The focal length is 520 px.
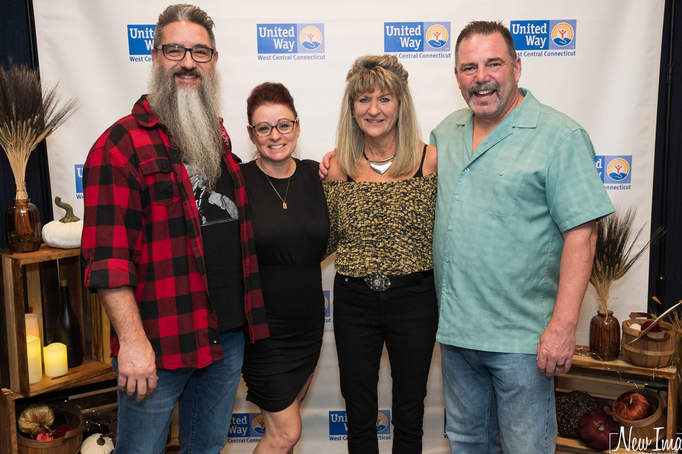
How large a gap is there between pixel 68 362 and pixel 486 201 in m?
1.92

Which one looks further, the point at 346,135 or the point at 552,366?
the point at 346,135

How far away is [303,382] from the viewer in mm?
1984

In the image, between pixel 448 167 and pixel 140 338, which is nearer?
pixel 140 338

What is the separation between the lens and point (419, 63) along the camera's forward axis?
273 cm

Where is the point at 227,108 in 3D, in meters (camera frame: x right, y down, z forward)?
(-0.60, -0.62, 2.74)

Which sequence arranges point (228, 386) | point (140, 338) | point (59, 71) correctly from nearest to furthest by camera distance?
point (140, 338) → point (228, 386) → point (59, 71)

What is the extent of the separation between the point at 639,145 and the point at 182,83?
2307mm

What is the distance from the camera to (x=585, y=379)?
9.03 ft

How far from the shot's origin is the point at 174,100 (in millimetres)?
1703

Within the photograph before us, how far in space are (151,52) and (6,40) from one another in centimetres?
80

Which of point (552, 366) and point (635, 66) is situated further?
point (635, 66)

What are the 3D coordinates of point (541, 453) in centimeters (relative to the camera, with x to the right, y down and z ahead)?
(67, 76, 172)

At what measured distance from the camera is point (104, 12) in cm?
263

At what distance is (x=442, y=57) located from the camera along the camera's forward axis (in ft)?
8.89

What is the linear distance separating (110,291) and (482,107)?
130cm

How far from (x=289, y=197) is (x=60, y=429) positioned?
4.72 ft

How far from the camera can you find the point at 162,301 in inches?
62.8

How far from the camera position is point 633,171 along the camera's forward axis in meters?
2.73

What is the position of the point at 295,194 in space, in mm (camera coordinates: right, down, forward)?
(-173, -124, 1963)

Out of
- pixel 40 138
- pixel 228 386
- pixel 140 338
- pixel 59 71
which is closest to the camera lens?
pixel 140 338

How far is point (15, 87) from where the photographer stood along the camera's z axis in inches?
82.7

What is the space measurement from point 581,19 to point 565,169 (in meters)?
1.49
